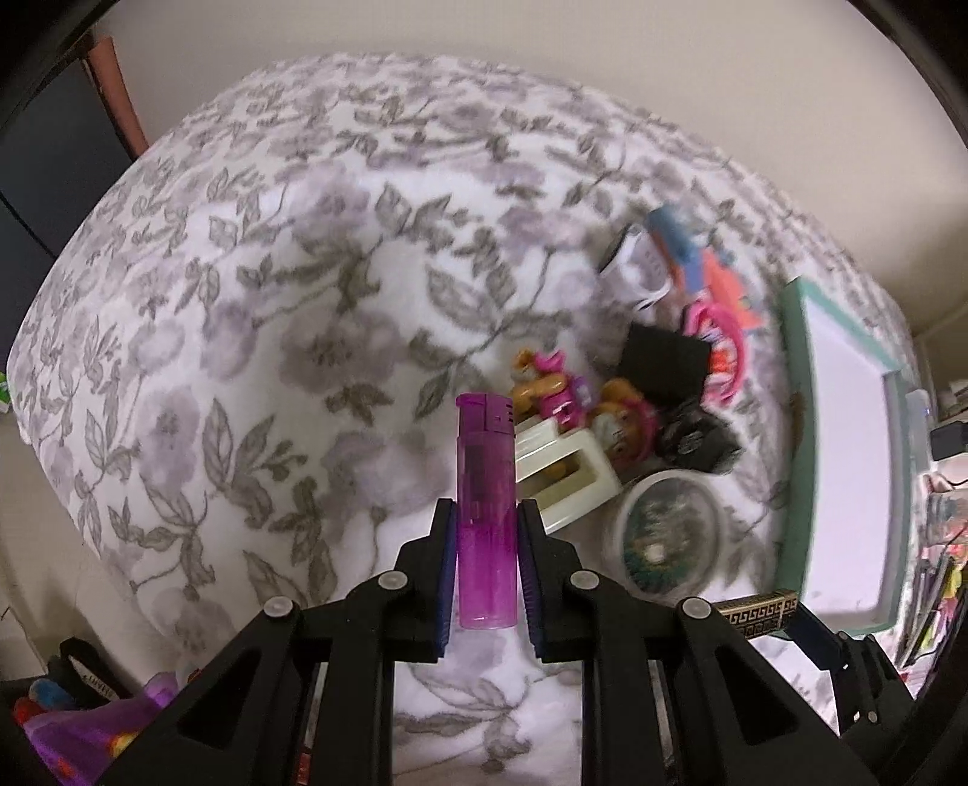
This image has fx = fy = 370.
What's the actual width across the translucent purple lighter? (Unit: inches) Just the number.
0.7
Checking: how far is the translucent purple lighter from my camera right now? (Unit: inches) Just the number.
4.6
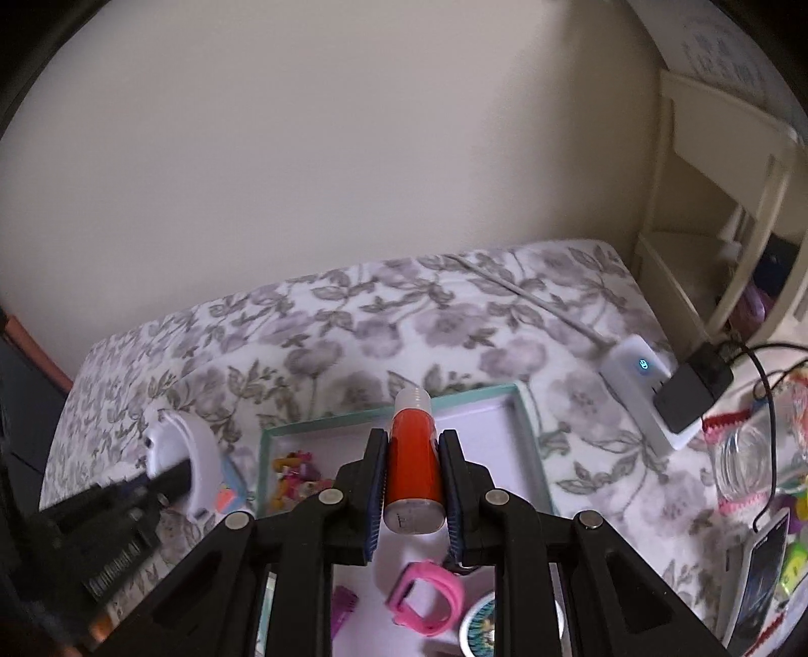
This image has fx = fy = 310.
Checking: how far is the teal-rimmed tray from my camera right now? (Unit: inches) Just the number.
9.1
